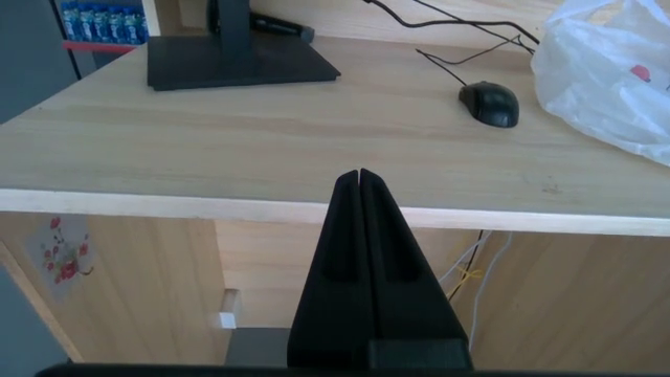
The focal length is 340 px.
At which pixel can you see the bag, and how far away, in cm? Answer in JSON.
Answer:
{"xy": [612, 79], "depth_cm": 33.1}

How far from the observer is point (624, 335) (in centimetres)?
53.3

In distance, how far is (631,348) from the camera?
521 millimetres

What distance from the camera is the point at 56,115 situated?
0.308m

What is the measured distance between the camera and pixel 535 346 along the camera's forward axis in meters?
0.732

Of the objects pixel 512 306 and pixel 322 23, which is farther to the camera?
pixel 512 306

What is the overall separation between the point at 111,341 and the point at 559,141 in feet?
1.822

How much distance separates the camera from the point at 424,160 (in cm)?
29.7

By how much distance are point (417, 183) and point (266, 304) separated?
2.968 feet

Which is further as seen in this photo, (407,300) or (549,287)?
(549,287)

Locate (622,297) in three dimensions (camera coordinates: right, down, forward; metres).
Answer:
(0.464, 0.162, 0.538)

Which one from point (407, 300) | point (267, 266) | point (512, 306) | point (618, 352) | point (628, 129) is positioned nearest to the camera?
point (407, 300)

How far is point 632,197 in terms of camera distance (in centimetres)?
27.2

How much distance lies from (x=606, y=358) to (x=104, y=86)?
0.826 meters

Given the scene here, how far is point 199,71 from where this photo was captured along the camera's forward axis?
0.397 m

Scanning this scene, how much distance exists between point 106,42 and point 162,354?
1007 mm

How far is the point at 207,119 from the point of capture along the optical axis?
1.068ft

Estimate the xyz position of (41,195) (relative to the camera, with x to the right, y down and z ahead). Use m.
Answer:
(-0.193, 0.000, 0.228)
